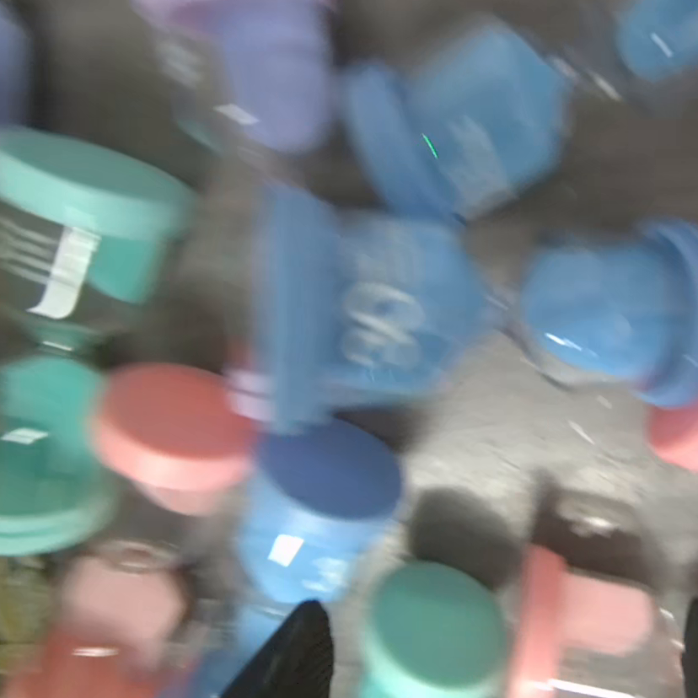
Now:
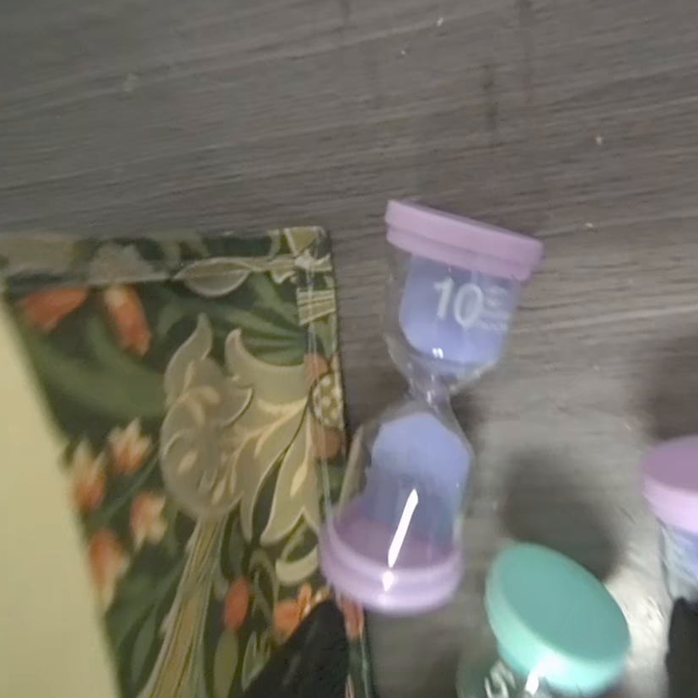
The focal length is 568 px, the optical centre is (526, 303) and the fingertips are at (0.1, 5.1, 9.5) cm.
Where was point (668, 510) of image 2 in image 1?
out of view
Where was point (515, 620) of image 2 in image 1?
[5, 157]
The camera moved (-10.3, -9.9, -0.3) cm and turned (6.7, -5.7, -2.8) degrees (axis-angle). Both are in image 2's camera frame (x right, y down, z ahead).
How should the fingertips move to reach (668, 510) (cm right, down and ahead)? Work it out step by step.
In image 1: out of view, so can't triangulate
Depth by eye ≈ 14.2 cm
Right of the camera ≈ 3.6 cm
Down from the camera ≈ 4.8 cm
From the fingertips = (right, down, depth) - fingertips = (3.6, 4.8, 14.2) - (0.1, 5.1, 9.5) = (3.5, -0.3, 4.7) cm
Would closing now pinch that exact spot? no
